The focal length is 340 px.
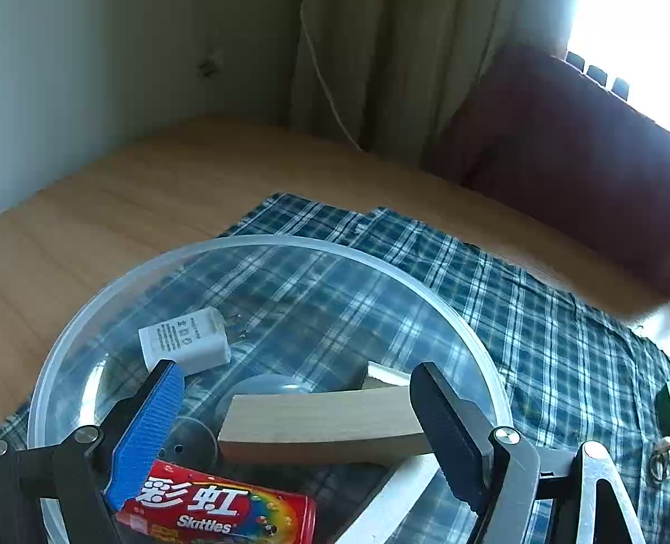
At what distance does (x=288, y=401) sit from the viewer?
5.28 inches

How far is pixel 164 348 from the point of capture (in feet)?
0.479

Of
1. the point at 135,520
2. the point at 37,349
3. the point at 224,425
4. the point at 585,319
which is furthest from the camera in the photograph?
the point at 585,319

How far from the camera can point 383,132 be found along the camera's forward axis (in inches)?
23.57

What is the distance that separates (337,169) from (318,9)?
0.361 m

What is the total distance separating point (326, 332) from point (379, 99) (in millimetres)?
523

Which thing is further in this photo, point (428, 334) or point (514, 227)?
point (514, 227)

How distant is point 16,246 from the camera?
0.202m

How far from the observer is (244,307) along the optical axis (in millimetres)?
203

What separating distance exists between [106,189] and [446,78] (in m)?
0.521

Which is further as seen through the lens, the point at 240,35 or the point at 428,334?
the point at 240,35

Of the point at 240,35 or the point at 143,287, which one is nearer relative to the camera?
the point at 143,287

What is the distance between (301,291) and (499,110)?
435 mm

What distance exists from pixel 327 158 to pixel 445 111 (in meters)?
0.258

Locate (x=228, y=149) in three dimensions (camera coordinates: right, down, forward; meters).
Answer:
(-0.127, -0.151, 0.385)

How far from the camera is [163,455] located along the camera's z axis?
12.3 cm

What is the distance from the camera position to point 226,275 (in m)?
0.219

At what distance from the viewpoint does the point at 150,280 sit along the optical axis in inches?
6.83

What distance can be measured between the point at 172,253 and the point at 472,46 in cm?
53.1

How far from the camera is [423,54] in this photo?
476mm

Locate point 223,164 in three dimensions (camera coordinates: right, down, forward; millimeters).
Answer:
(-122, -121, 353)

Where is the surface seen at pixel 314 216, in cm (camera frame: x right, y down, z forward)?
(-1.7, -4.8, 29.6)

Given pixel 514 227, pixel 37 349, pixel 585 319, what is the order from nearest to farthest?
pixel 37 349
pixel 585 319
pixel 514 227
